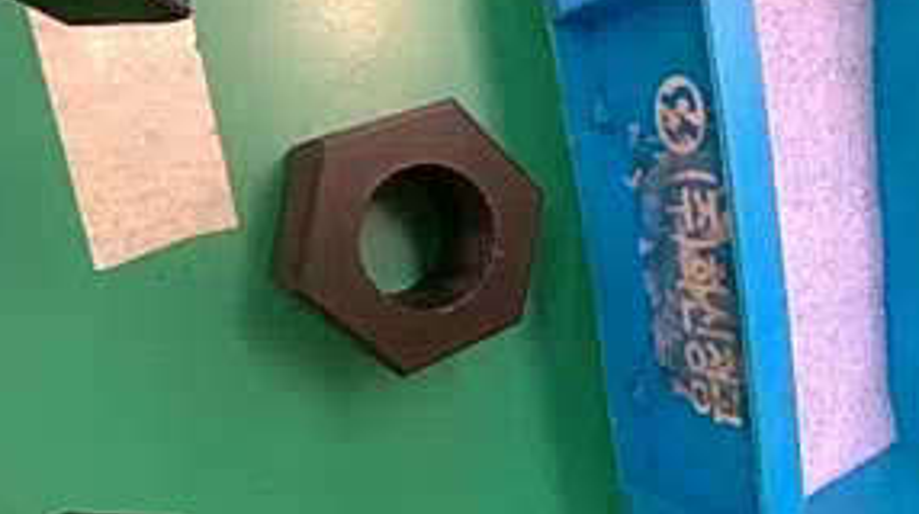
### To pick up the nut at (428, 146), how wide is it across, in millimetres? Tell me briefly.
In reality, the nut at (428, 146) is 99 mm wide.

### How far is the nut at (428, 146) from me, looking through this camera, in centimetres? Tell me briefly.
The camera is separated from the nut at (428, 146) by 23.9 cm.

